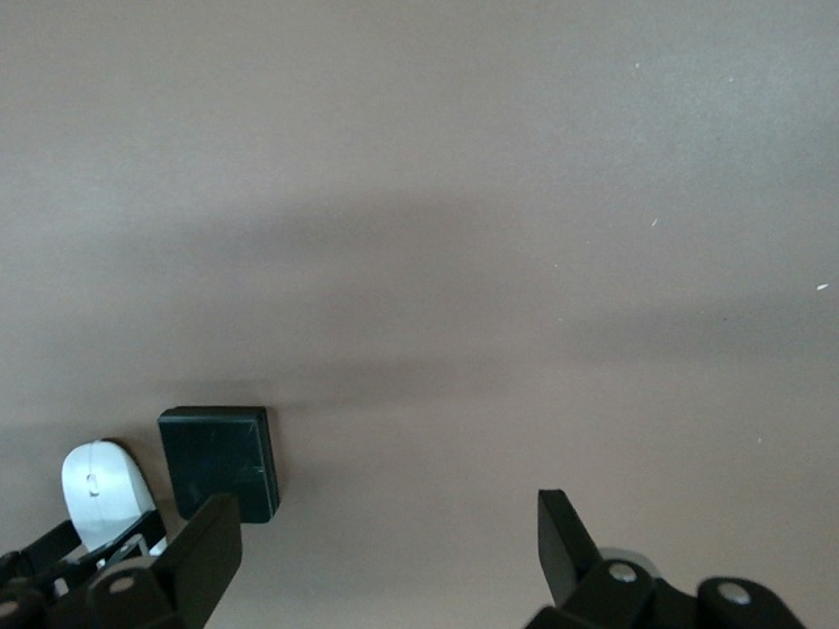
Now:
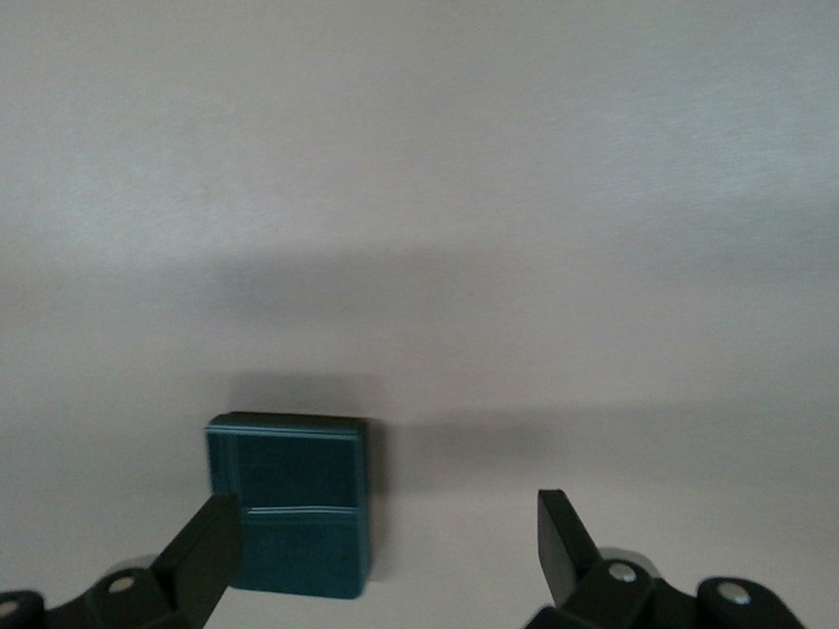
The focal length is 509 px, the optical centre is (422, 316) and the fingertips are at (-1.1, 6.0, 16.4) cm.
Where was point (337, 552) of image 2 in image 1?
[253, 494]
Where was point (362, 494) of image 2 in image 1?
[266, 457]
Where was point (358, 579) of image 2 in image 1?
[269, 510]
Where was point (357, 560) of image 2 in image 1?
[265, 499]
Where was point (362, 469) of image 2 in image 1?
[263, 441]
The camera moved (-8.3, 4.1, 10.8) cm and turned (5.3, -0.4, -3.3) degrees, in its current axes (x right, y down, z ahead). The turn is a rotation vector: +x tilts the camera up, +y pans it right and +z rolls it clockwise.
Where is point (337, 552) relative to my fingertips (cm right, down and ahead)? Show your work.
Match in image 1: (253, 494)
Lens distortion: small
Corrected for the turn = (253, 494) rotated by (-5.3, 0.4, 3.3) degrees = (239, 538)
Disparity in x = 239 − 337 = -98 px
Pixels from centre = 239 − 422 = -183 px
Depth = (focal length × move right − pixels from centre × move ahead) / disparity = (509 × (-8.3) − (-183) × 10.8) / (-98) = (-4224.7 − (-1976.4)) / (-98) = -2248.3 / (-98) = 22.9 cm
Right of the camera = (x − centre x) × depth / focal length = (337 − 422) × 22.9 / 509 = -3.8 cm
Down from the camera = (y − centre y) × depth / focal length = (552 − 316) × 22.9 / 509 = 10.6 cm
Offset = (right, down, depth) − fingertips = (-3.8, 10.6, 22.9) − (-1.1, 6.0, 16.4) = (-2.7, 4.6, 6.5) cm
Is that point where the fingertips would close? no
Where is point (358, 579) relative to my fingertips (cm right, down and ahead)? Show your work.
Match in image 1: (269, 510)
Lens distortion: small
Corrected for the turn = (269, 510) rotated by (-5.3, 0.4, 3.3) degrees = (254, 556)
Disparity in x = 254 − 358 = -104 px
Pixels from centre = 254 − 422 = -168 px
Depth = (focal length × move right − pixels from centre × move ahead) / disparity = (509 × (-8.3) − (-168) × 10.8) / (-104) = (-4224.7 − (-1814.4)) / (-104) = -2410.3 / (-104) = 23.2 cm
Right of the camera = (x − centre x) × depth / focal length = (358 − 422) × 23.2 / 509 = -2.9 cm
Down from the camera = (y − centre y) × depth / focal length = (579 − 316) × 23.2 / 509 = 12.0 cm
Offset = (right, down, depth) − fingertips = (-2.9, 12.0, 23.2) − (-1.1, 6.0, 16.4) = (-1.8, 6.0, 6.8) cm
Is that point where the fingertips would close? no
